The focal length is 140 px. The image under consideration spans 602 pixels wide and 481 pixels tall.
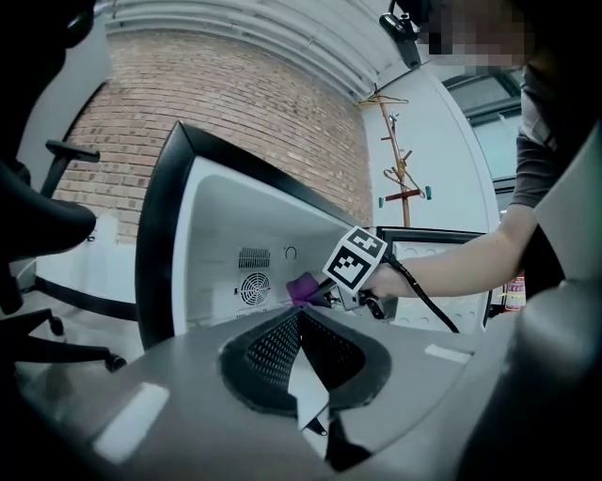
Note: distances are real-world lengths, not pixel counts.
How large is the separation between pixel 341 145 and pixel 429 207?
982 millimetres

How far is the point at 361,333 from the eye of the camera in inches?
2.58

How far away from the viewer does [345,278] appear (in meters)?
0.198

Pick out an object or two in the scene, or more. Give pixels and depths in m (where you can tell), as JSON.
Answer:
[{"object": "cloth", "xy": [303, 288], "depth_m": 0.328}, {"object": "office chair", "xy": [56, 217]}]

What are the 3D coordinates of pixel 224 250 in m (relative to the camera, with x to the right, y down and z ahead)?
(-0.163, 0.025, 0.284)

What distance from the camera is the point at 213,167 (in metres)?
0.081

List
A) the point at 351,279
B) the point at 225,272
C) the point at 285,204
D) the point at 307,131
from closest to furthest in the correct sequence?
the point at 285,204 → the point at 351,279 → the point at 225,272 → the point at 307,131

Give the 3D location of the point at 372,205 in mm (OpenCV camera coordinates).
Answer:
(781, -365, 1431)

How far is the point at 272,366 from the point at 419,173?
5.275ft

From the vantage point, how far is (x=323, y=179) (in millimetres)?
1057

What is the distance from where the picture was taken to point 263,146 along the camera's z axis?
0.806m

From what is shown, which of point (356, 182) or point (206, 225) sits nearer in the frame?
point (206, 225)

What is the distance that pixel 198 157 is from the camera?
0.073 metres

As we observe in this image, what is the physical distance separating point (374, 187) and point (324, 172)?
0.744 metres

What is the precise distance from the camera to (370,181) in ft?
4.731

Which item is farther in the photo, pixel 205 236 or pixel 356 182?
pixel 356 182

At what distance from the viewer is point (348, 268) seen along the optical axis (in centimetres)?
19.4

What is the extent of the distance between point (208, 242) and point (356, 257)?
10.80 inches
